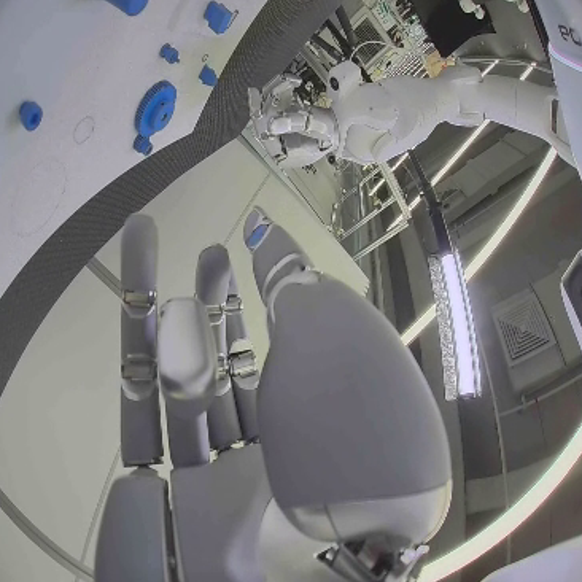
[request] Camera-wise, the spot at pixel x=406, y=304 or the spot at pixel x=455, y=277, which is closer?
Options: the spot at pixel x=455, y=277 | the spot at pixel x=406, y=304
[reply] the spot at pixel x=455, y=277
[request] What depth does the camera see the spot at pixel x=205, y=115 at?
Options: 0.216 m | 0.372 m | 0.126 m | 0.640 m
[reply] 0.372 m
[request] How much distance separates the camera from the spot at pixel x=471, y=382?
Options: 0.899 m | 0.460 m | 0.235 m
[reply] 0.460 m
